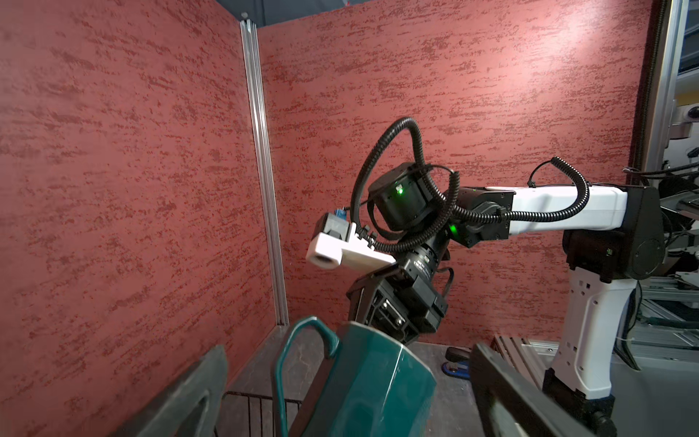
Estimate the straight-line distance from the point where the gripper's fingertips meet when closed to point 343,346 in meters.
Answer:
0.09

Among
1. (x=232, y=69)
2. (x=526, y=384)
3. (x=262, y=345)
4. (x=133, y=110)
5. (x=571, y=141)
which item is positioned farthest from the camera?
(x=262, y=345)

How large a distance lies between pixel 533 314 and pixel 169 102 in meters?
1.07

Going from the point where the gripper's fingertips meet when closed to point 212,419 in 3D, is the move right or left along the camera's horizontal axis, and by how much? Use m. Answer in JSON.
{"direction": "left", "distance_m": 0.047}

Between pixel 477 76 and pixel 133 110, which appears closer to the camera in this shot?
pixel 133 110

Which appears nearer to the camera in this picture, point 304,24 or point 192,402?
point 192,402

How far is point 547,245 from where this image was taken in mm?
679

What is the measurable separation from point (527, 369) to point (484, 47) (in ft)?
2.59

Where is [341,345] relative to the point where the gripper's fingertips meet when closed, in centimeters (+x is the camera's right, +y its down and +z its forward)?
(-0.4, 3.8, 8.5)

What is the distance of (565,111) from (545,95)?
6.2 cm

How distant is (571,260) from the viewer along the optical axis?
0.40 metres

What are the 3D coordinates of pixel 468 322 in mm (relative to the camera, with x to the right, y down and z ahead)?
(386, 316, 778)

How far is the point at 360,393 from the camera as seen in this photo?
0.15 meters

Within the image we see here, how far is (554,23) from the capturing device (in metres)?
0.59

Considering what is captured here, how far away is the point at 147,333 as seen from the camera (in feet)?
1.53

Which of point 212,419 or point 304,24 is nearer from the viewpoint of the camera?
point 212,419

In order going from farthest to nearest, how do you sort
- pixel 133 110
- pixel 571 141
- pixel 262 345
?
pixel 262 345, pixel 571 141, pixel 133 110

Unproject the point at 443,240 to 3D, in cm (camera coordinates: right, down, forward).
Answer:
(12.2, 2.8, 31.2)

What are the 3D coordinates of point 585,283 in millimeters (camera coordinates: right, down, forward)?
(371, 98, 381)

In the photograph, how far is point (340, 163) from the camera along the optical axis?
2.565 ft

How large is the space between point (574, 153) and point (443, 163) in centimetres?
31.5

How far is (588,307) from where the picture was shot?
0.38m

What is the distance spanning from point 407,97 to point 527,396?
736mm

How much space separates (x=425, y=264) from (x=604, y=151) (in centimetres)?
67.4

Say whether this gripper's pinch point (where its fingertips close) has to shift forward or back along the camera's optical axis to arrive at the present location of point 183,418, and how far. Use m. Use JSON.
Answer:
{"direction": "back", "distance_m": 0.024}

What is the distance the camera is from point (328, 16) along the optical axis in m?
0.71

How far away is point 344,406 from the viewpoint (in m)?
0.15
